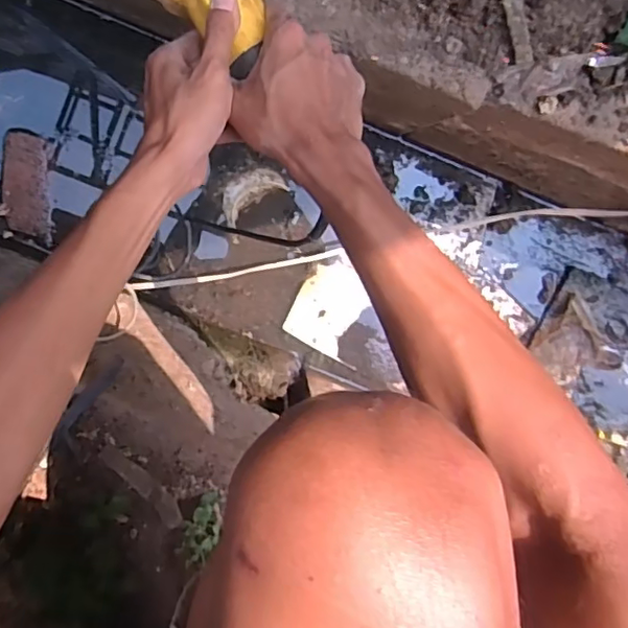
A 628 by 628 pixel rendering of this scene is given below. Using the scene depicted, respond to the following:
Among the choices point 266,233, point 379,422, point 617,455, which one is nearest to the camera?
point 379,422

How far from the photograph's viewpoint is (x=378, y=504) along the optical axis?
0.695ft

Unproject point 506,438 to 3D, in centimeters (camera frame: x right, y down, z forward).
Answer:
(9.7, 6.1, 33.8)

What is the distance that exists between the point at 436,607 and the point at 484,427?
0.151 m

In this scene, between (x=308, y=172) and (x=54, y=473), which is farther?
(x=54, y=473)

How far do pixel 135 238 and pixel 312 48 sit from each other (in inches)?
7.26

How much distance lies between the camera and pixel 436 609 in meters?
0.207

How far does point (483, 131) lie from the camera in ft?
2.273

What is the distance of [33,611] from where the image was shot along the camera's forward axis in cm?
54.1

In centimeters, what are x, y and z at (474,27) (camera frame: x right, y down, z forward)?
(14.4, -26.4, 53.2)

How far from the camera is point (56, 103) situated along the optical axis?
237.8 cm

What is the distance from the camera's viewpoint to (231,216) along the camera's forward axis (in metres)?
0.873

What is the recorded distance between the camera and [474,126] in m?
0.687

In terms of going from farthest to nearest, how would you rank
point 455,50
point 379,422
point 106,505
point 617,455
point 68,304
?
point 617,455, point 106,505, point 455,50, point 68,304, point 379,422

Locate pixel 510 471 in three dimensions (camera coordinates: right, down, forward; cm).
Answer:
(9.9, 7.8, 33.9)

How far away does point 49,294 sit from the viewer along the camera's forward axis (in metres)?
0.337

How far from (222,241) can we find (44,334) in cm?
56.5

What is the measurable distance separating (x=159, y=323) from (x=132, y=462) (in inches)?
9.99

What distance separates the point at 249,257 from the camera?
90.4 cm

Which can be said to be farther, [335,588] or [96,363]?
[96,363]

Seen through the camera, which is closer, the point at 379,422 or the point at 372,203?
the point at 379,422

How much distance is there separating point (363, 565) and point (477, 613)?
0.125 feet

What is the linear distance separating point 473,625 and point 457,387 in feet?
0.512
